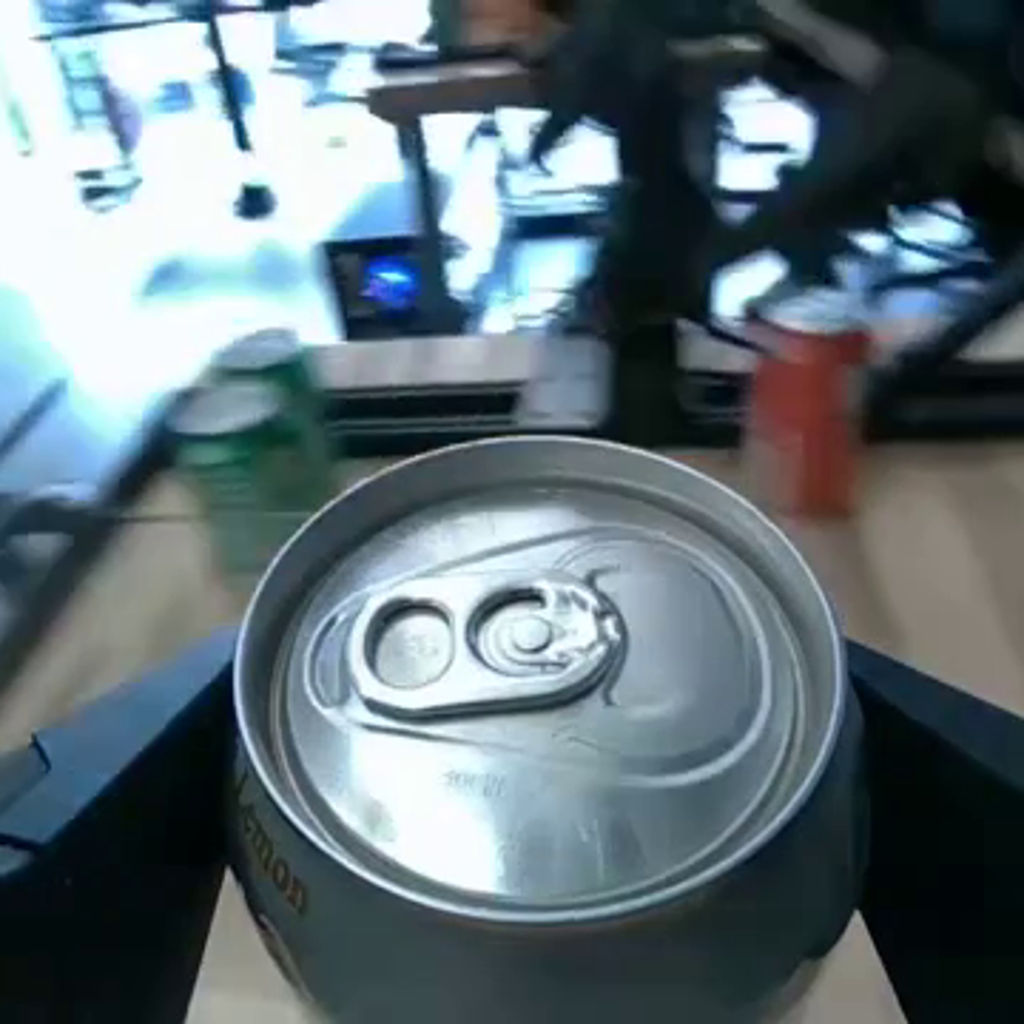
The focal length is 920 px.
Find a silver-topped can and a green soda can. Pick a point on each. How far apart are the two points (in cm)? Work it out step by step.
Silver-topped can: at (547, 809), depth: about 6.9 cm
Green soda can: at (240, 439), depth: about 49.1 cm
Difference across the image: about 13.4 cm
Depth difference = 49.1 - 6.9 = 42.2 cm
Distance = sqrt(difference across the image^2 + depth difference^2) = sqrt(13.4^2 + 42.2^2) = 44.3 cm
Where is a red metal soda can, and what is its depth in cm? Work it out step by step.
Location: (814, 337)
Opposite edges: (810, 291), (810, 513)
Size in the image = 513 - 291 = 222 px
True size: about 12.8 cm
Distance = focal length * true size / size in the image = 920 * 12.8 / 222 = 53.0 cm
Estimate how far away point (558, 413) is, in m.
0.65
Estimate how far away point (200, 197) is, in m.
4.17
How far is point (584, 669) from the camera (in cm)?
7.7
